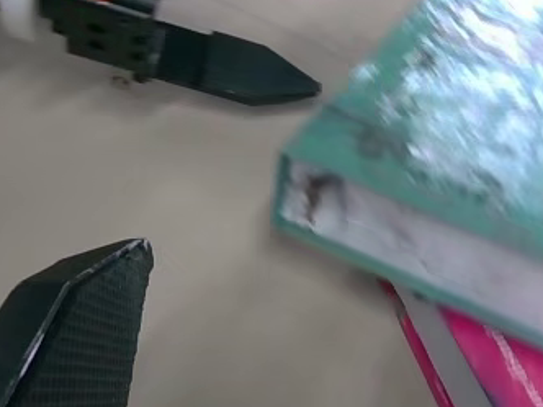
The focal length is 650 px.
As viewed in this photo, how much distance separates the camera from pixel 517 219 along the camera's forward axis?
179 mm

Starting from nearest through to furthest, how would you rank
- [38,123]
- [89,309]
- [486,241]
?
[89,309] < [486,241] < [38,123]

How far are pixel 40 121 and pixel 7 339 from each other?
201 mm

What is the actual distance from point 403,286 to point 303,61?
0.135 meters

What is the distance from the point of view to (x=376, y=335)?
213 millimetres

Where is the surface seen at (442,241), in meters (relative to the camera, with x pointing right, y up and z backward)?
(0.050, -0.011, -0.184)

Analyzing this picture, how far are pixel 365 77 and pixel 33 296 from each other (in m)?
0.159

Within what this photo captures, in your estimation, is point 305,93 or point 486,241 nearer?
point 486,241

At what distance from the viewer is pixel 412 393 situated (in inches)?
7.92

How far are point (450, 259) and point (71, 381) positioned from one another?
13.6 centimetres

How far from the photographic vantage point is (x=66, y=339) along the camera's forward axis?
0.237ft

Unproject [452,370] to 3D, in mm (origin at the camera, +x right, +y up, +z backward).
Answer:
(55, -51, -193)

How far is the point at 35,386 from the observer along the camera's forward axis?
0.214 feet

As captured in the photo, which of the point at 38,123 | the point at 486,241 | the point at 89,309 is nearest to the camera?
the point at 89,309

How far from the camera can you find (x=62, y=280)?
0.255ft

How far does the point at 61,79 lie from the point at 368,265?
0.154 meters

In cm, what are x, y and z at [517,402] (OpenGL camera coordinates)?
(7.2, -5.8, -18.3)

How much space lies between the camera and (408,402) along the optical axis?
0.199 m

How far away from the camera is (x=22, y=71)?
0.890 feet

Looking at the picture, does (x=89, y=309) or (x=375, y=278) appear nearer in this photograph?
(x=89, y=309)

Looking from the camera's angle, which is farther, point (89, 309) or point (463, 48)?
point (463, 48)

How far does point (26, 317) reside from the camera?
0.234ft
